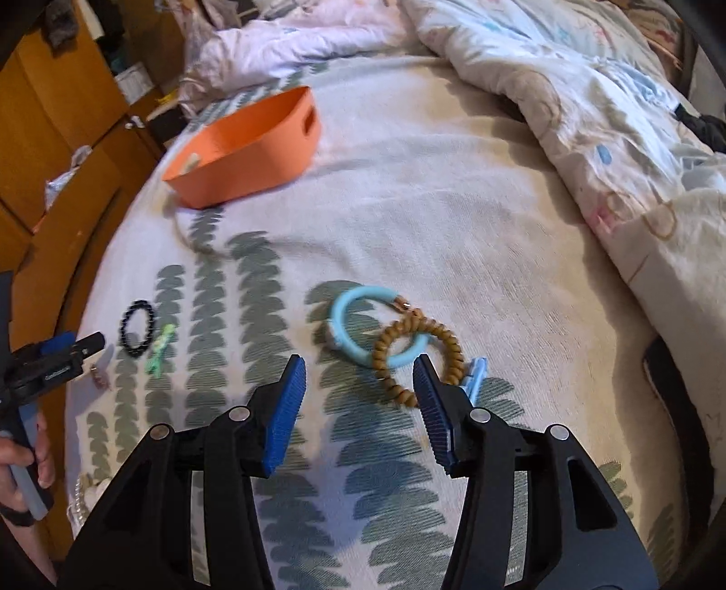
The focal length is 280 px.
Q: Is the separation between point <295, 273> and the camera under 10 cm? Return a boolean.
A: False
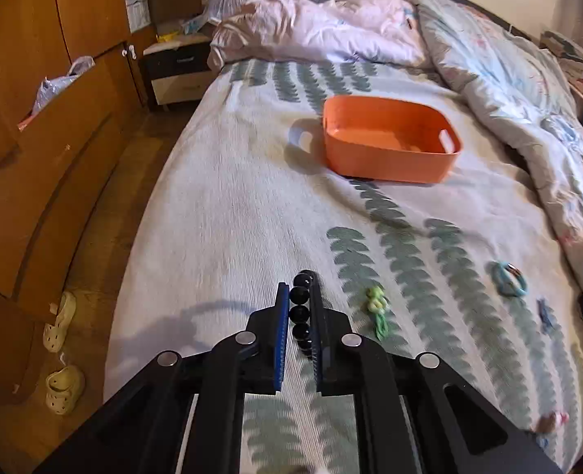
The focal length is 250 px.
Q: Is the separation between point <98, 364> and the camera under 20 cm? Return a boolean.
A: False
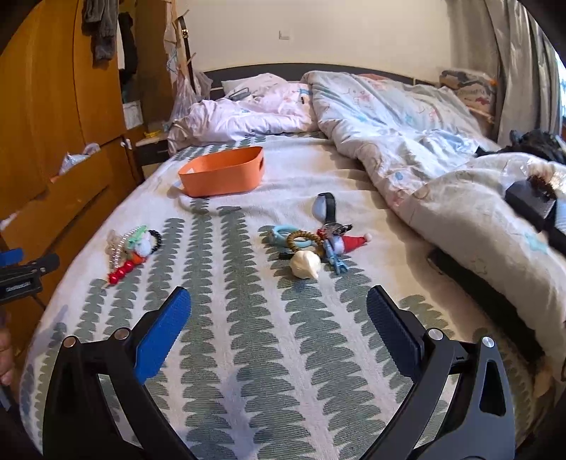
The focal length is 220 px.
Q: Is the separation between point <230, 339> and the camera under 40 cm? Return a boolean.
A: True
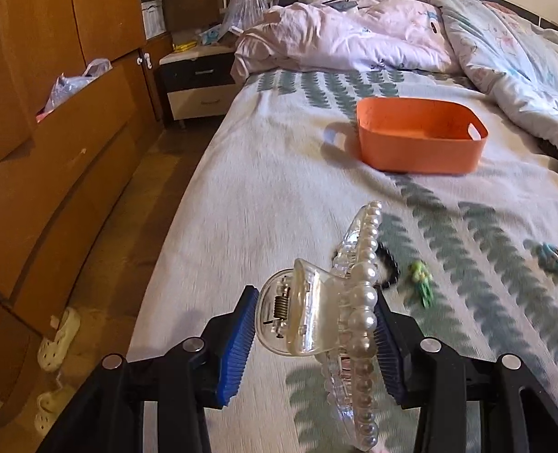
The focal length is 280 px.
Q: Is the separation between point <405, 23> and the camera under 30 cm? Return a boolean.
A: False
